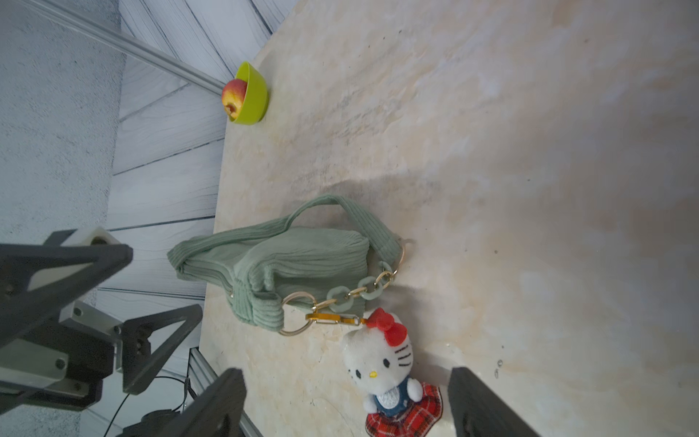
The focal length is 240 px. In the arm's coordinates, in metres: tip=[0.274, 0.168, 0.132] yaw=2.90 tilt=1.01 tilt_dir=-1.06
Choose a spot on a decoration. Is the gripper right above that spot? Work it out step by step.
Decoration: pixel (390, 370)
Going straight down, the gripper lands at: (470, 332)
Gap right in the picture ≈ -0.040 m
Gap up in the picture ≈ -0.024 m
Picture right, in the arm's axes = (cos(yaw), sin(yaw)) = (cos(2.90), sin(2.90)) = (-0.971, 0.239)
Picture up, in the arm's axes = (-sin(yaw), cos(yaw)) = (-0.239, -0.971)
Move = gap right × picture right + gap up × picture up = -0.040 × (-0.971, 0.239) + (-0.024) × (-0.239, -0.971) = (0.045, 0.014) m
Goal = tip + move = (0.274, 0.168) + (0.045, 0.014) = (0.319, 0.182) m
Length of the move = √(0.045² + 0.014²) = 0.047 m
Lined up (within 0.02 m)? 0.047 ≥ 0.02, so no
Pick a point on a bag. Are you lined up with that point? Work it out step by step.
Bag: pixel (302, 260)
Going straight down, the gripper lands at: (470, 332)
Gap right in the picture ≈ -0.091 m
Gap up in the picture ≈ 0.048 m
Picture right, in the arm's axes = (cos(yaw), sin(yaw)) = (cos(2.90), sin(2.90)) = (-0.971, 0.239)
Picture up, in the arm's axes = (-sin(yaw), cos(yaw)) = (-0.239, -0.971)
Move = gap right × picture right + gap up × picture up = -0.091 × (-0.971, 0.239) + 0.048 × (-0.239, -0.971) = (0.077, -0.068) m
Goal = tip + move = (0.274, 0.168) + (0.077, -0.068) = (0.351, 0.100) m
Length of the move = √(0.077² + (-0.068)²) = 0.103 m
Lined up (within 0.02 m)? 0.103 ≥ 0.02, so no
